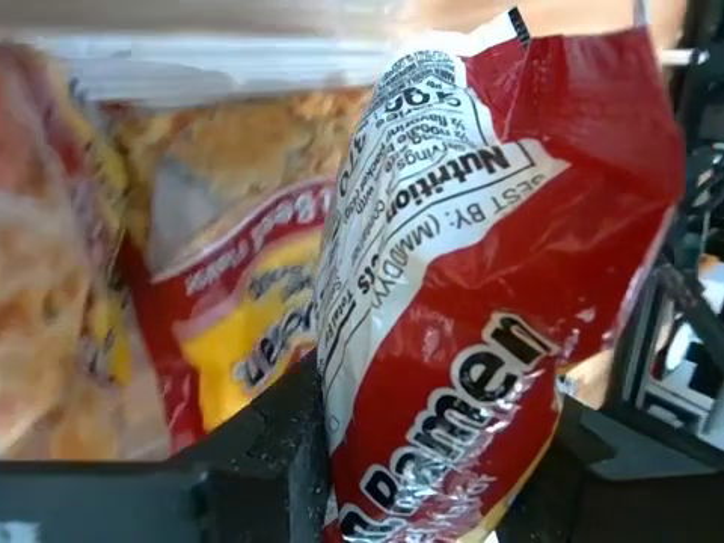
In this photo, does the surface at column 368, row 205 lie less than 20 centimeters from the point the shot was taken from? Yes.
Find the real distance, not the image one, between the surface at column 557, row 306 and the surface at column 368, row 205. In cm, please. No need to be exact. 3 centimeters.
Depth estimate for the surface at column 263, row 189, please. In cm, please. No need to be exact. 16 centimeters.
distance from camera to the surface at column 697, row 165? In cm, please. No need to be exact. 45 centimeters.
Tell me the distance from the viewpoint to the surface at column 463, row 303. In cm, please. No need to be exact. 6 centimeters.
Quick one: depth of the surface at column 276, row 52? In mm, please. 186 millimeters.
